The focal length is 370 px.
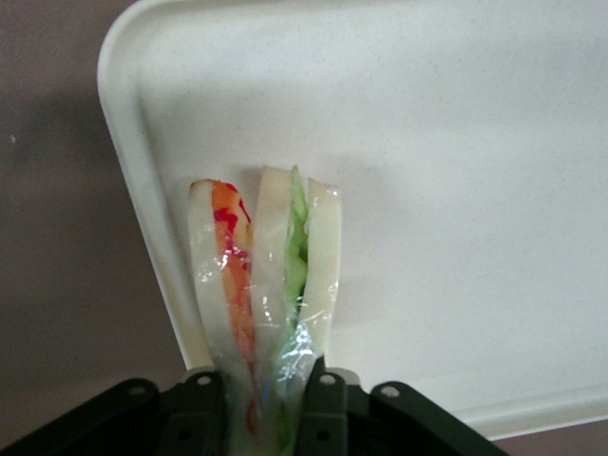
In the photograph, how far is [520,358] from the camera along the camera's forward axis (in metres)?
0.232

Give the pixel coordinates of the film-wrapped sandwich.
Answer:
[267,286]

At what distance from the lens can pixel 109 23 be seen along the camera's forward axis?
140mm

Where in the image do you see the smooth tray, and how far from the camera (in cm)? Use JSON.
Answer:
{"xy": [455, 191], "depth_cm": 18.1}

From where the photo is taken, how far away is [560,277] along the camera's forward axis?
21.0 centimetres

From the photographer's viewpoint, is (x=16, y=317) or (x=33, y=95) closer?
(x=33, y=95)

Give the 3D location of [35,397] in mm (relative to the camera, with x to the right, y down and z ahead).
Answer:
(-151, 92, 204)

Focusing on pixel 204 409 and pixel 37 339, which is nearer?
pixel 204 409

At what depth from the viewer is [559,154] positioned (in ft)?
0.591

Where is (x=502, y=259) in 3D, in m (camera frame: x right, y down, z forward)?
(0.107, 0.015, 0.200)

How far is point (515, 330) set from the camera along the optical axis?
0.727 feet

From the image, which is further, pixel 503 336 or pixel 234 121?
pixel 503 336

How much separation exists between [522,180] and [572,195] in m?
0.031

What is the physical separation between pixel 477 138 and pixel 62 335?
0.756 feet

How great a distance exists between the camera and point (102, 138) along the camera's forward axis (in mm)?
155

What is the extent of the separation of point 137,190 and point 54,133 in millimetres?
39

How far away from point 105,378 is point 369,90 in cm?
20.5

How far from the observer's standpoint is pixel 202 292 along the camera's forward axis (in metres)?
0.121

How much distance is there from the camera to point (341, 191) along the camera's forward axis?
17.4 cm
